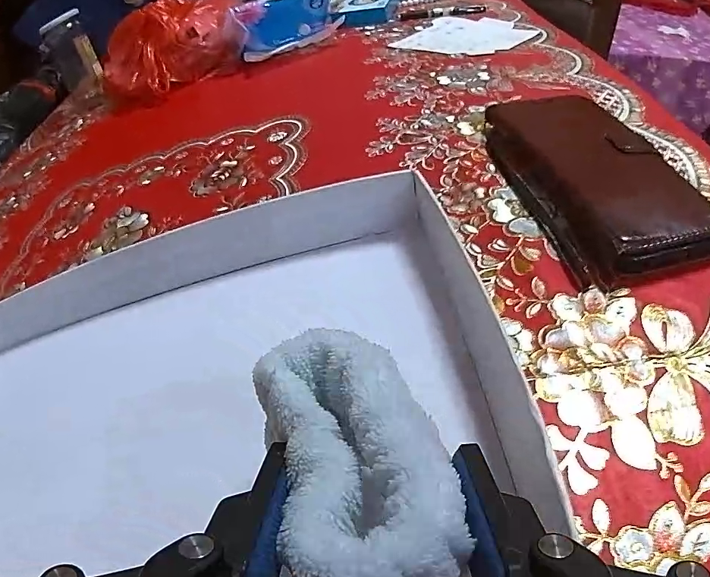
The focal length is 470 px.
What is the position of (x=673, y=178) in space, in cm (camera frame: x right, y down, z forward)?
(17.4, -6.5, 21.0)

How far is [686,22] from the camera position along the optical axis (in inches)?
61.36

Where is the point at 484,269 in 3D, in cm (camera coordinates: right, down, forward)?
(6.0, -0.9, 21.4)

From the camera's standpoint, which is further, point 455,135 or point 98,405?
point 455,135

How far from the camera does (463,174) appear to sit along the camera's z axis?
271 mm

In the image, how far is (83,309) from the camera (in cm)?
24.6

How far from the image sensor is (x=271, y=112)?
405mm

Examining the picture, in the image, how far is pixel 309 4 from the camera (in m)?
0.526

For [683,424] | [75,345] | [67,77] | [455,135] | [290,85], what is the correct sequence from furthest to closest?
[67,77] > [290,85] > [455,135] > [75,345] > [683,424]

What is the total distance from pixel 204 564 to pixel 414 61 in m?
0.470

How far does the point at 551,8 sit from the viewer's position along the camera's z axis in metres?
0.581

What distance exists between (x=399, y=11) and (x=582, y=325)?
60.7cm

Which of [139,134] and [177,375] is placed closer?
[177,375]

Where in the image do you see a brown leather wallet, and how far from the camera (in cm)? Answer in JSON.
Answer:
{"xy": [606, 186], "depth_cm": 21.3}

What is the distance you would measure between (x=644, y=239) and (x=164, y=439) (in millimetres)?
230

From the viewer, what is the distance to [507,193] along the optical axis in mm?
251

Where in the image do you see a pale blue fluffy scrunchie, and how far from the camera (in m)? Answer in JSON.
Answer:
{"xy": [363, 483], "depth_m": 0.103}

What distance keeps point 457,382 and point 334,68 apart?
1.308 feet

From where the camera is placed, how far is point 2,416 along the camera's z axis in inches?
8.31
